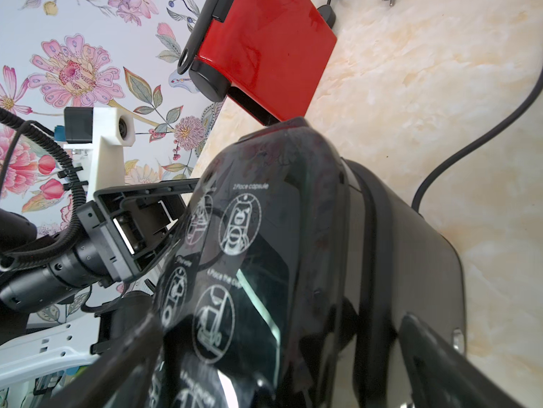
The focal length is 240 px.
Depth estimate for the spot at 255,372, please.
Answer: Close to 7 cm.
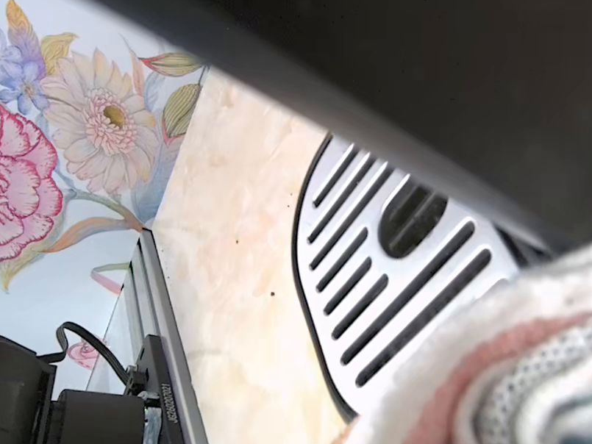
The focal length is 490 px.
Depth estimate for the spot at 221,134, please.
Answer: Close to 47 cm.
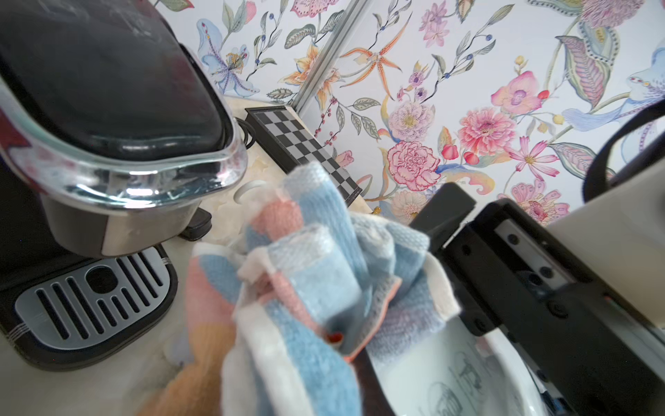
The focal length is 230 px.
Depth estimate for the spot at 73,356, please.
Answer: Close to 19 cm.
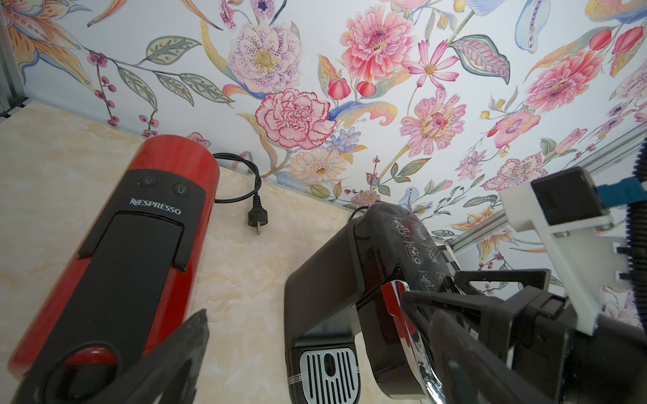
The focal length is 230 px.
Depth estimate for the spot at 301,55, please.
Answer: Close to 38 cm.
